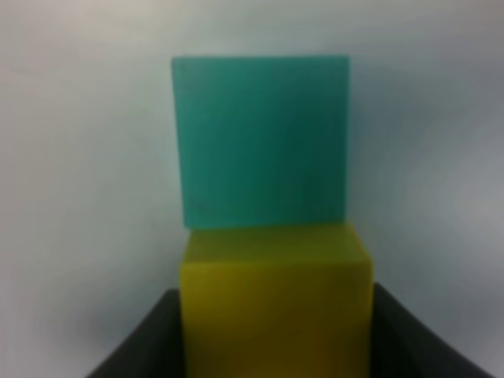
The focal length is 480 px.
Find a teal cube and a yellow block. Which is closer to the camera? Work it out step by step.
Teal cube: pixel (244, 159), depth: about 12.8 cm
Yellow block: pixel (277, 298), depth: about 10.6 cm
Comparison: 10.6 < 12.8
Closer to the camera: yellow block
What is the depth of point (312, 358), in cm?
10.7
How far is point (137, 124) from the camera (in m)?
0.143
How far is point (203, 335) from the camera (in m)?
0.107
